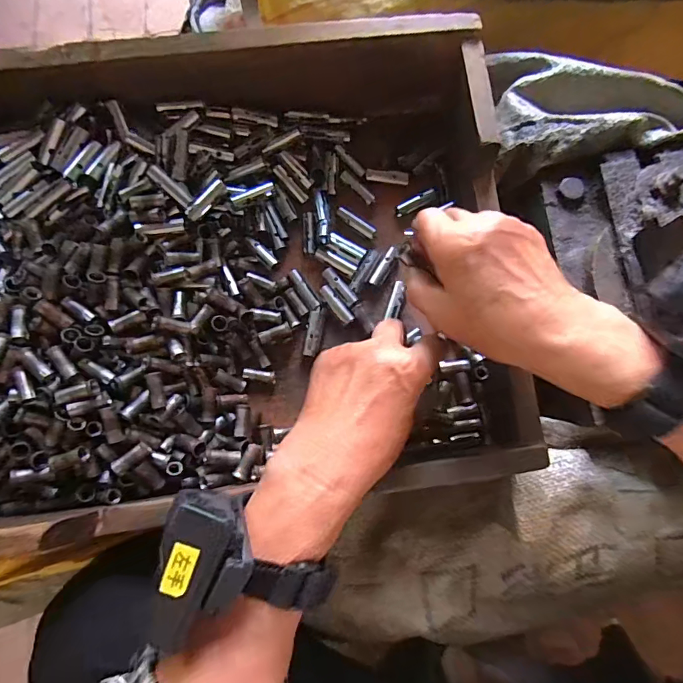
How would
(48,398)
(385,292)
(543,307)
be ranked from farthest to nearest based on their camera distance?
(385,292) > (48,398) > (543,307)

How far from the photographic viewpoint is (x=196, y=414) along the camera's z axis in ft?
1.13

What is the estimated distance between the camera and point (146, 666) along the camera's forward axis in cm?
24.6

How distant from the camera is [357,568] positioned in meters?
0.35

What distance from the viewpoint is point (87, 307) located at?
326mm

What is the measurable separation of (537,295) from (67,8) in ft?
4.01

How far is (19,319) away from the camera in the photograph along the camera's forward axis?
311 mm

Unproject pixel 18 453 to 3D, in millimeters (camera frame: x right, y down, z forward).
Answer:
(-214, 74, 309)

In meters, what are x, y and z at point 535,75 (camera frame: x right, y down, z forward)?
(0.161, -0.221, 0.363)

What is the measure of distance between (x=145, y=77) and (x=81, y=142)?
14.7cm

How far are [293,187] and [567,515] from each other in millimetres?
341

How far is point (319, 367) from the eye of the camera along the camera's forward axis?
0.30m

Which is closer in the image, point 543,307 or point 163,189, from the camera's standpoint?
point 543,307

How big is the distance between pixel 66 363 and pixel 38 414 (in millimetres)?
38

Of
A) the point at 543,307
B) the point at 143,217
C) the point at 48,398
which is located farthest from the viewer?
the point at 143,217

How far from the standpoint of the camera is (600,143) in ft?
1.12

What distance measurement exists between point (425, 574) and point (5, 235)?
40.5 centimetres

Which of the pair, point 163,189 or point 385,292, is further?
point 385,292

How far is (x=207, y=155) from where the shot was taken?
0.35 metres

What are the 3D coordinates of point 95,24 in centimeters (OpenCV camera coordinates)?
(-53.1, -68.4, 96.5)

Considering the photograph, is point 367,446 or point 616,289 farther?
point 616,289

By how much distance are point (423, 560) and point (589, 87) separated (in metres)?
0.40

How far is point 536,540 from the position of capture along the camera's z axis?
0.34 metres
